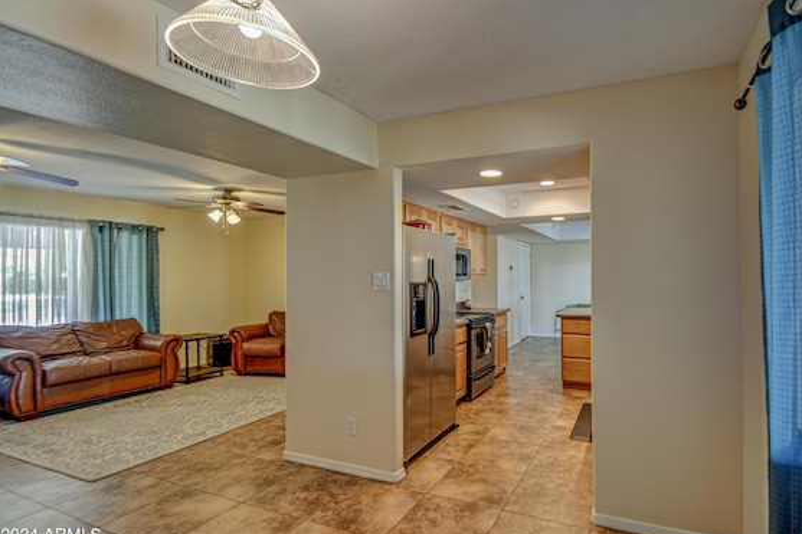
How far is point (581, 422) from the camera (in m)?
4.043
